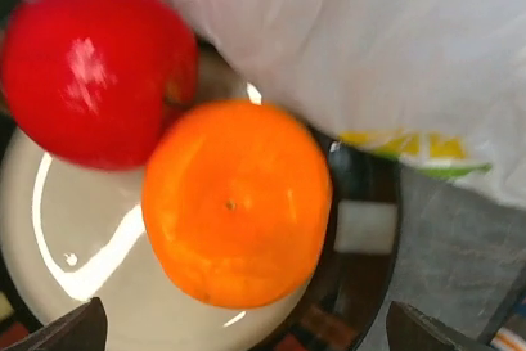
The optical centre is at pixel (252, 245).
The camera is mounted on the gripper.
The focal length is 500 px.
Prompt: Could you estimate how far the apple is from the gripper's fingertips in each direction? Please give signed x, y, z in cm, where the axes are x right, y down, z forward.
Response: (-5.3, -8.2, 2.8)

